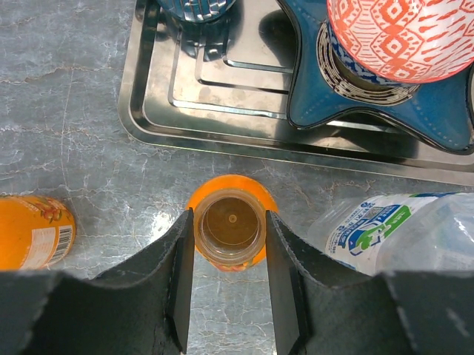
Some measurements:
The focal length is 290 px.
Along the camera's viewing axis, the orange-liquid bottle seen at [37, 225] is 20.6 centimetres out.
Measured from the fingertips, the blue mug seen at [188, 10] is 19.6 centimetres away.
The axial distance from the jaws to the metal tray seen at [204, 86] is 15.6 centimetres.
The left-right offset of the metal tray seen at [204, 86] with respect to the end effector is 2.5 centimetres left.
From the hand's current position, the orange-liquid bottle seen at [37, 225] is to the left.
